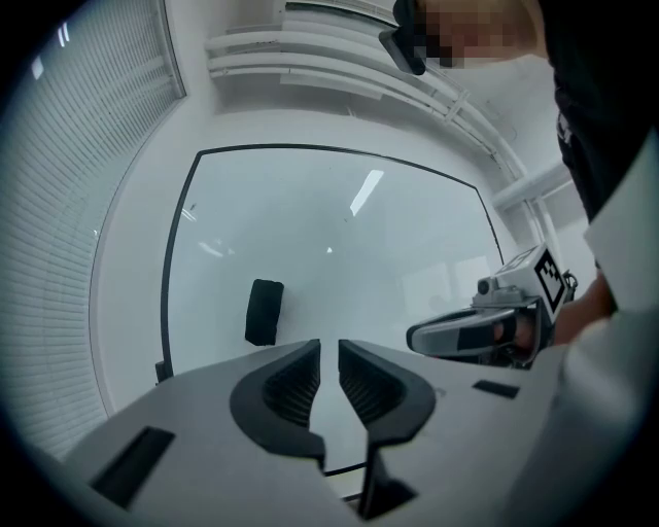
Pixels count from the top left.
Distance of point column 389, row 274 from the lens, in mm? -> 354 millimetres
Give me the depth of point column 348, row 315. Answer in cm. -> 31.1 centimetres
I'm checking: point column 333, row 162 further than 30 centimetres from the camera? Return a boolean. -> true
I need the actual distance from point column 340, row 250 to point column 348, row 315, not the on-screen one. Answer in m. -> 0.142 metres
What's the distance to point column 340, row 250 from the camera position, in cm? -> 34.5 centimetres
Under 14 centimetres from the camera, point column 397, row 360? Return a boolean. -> true
